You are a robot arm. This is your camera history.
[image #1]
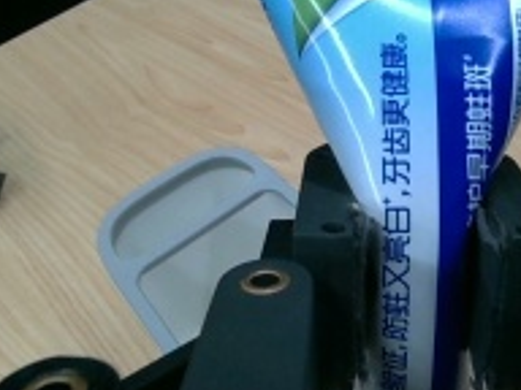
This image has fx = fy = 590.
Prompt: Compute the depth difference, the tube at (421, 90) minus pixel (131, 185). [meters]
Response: -0.361 metres

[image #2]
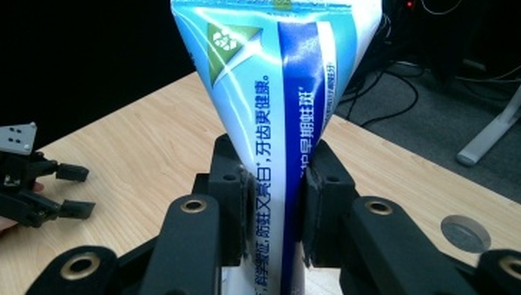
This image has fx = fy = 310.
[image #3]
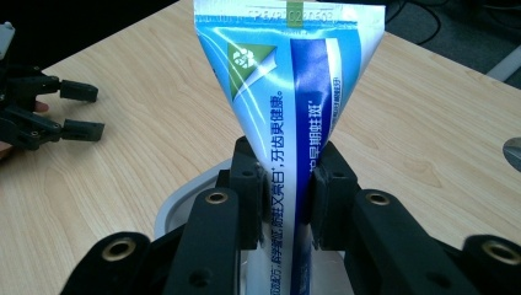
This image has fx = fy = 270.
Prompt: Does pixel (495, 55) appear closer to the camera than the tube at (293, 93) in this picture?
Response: no

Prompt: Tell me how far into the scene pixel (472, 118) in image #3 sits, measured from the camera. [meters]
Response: 0.289 metres

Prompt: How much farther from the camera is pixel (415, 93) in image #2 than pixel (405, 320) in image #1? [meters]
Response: 1.555 metres

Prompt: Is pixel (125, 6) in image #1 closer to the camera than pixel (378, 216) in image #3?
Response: no

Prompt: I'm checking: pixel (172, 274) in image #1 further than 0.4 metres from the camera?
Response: no

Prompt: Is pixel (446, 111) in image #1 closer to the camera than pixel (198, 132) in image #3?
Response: yes

